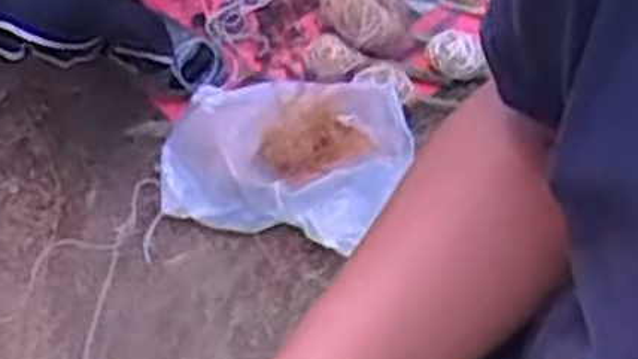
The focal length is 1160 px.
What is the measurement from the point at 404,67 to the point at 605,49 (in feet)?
4.513

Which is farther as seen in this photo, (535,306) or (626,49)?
(535,306)

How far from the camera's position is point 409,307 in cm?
50.4

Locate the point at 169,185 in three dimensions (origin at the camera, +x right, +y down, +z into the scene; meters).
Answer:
(-0.209, 0.008, 1.611)

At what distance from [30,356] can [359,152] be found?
1.715 ft

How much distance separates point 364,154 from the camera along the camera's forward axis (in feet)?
5.171

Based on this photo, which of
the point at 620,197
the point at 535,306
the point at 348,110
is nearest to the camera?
the point at 620,197

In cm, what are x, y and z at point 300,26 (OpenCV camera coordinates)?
(-2.9, -23.7, 178.4)

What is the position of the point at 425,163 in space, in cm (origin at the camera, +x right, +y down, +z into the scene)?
(4.7, -0.7, 51.2)

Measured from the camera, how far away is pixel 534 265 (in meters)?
0.511

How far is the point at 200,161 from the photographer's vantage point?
1.577 m

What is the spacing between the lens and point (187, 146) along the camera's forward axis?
1592mm

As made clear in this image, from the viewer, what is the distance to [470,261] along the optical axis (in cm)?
50.6

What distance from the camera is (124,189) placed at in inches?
65.75

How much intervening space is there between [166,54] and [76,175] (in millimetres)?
223

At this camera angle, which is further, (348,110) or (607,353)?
(348,110)

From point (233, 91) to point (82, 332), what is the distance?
402 mm

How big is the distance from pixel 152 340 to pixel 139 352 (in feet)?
0.079

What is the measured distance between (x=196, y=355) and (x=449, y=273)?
108.1 cm

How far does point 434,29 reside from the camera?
1.736 meters

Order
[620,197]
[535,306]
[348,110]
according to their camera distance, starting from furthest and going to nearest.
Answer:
1. [348,110]
2. [535,306]
3. [620,197]

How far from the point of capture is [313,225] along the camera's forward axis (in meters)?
1.571
